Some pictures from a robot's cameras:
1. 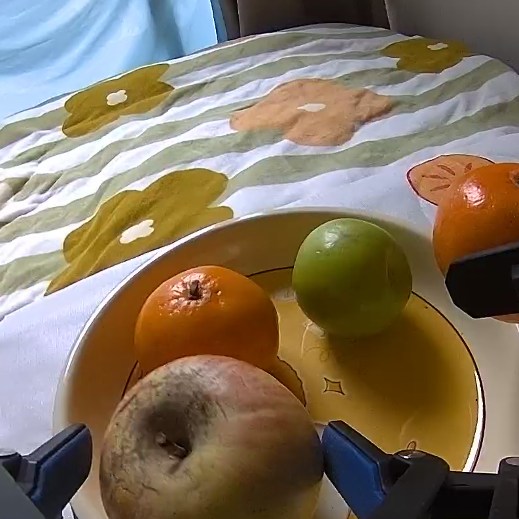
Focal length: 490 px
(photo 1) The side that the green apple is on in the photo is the right.
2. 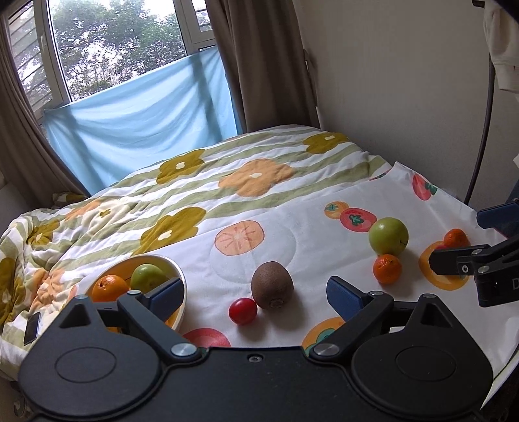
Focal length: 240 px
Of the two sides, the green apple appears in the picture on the right.
